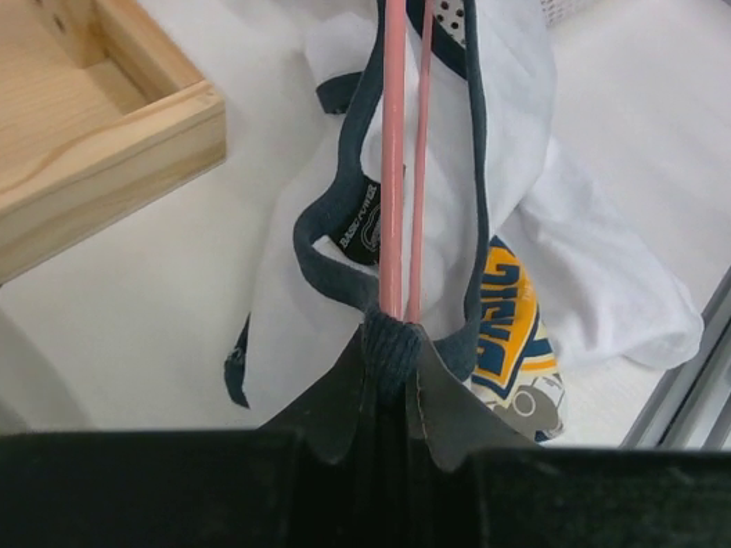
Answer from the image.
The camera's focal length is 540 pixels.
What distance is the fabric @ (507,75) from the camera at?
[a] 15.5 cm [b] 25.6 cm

b

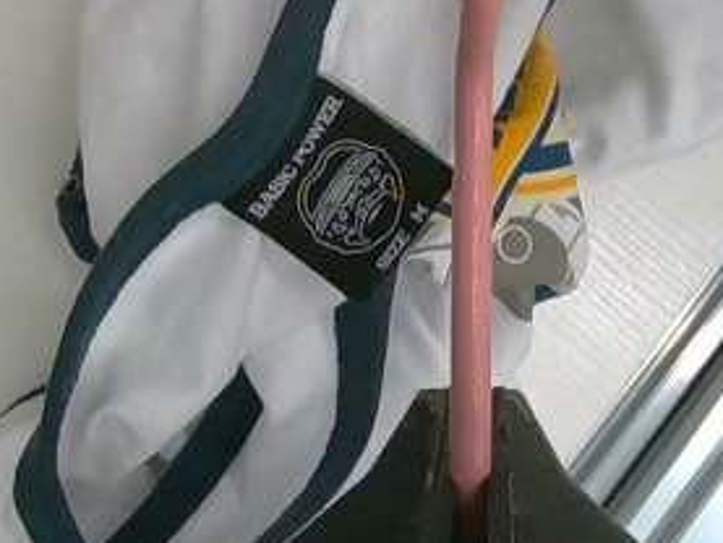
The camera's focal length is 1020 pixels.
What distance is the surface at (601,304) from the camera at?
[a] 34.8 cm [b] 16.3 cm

a

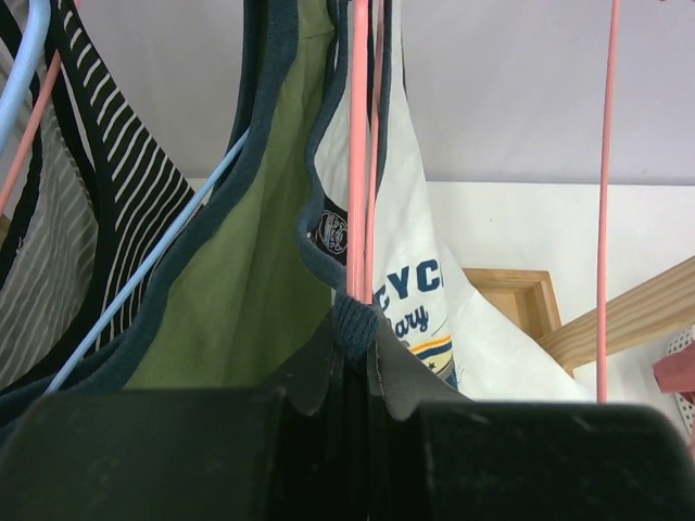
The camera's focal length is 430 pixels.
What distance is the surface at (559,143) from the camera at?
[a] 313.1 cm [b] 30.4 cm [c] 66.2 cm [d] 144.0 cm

c

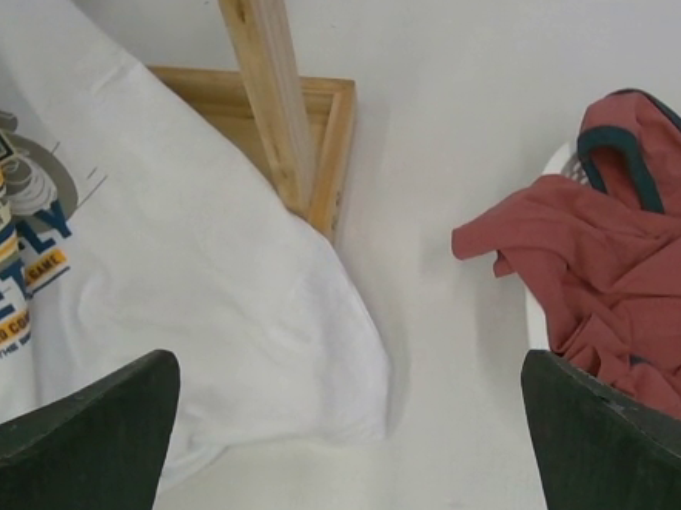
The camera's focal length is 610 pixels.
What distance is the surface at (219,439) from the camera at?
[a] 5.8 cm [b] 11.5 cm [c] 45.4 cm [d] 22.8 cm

c

